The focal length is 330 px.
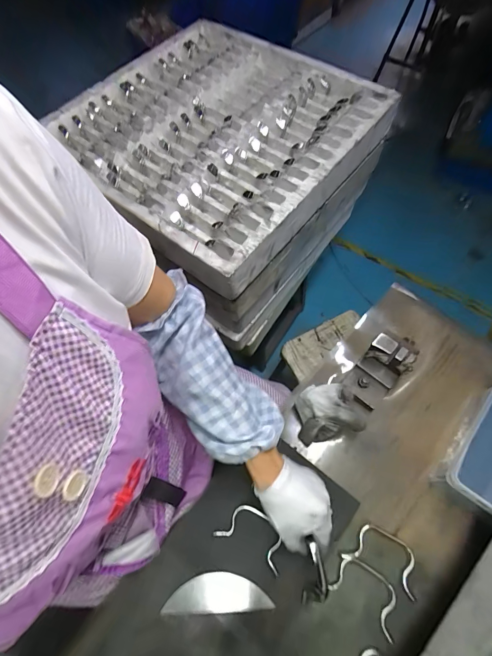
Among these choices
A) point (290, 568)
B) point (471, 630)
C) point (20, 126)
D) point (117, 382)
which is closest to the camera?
point (20, 126)

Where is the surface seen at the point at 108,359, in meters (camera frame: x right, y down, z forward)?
(-0.106, 0.025, 0.256)

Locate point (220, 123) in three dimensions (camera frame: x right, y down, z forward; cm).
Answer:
(-5.2, -41.8, 67.6)

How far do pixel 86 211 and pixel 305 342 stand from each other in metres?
0.819

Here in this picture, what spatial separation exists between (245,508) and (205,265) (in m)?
0.354

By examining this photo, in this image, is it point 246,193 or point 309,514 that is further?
point 246,193

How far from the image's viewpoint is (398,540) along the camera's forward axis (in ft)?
1.474

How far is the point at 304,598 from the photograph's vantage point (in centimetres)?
42.3

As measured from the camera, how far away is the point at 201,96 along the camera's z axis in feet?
2.240

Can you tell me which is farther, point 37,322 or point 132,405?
point 132,405

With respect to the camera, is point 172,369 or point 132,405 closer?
point 132,405

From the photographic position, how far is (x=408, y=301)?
628 millimetres

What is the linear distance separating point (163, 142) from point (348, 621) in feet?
2.665

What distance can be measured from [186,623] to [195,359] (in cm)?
34.1

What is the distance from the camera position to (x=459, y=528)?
1.488 ft

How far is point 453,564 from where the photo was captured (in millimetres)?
436

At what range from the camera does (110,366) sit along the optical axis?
25.8cm

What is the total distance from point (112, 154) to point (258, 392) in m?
0.517

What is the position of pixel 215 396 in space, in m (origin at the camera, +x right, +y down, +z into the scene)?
(-0.036, 0.080, 0.392)

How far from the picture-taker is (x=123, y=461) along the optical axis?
0.272 meters

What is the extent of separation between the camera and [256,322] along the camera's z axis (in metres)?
0.784

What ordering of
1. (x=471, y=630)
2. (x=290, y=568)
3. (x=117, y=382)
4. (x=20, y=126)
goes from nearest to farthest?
1. (x=20, y=126)
2. (x=117, y=382)
3. (x=471, y=630)
4. (x=290, y=568)

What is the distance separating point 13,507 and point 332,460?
413 mm
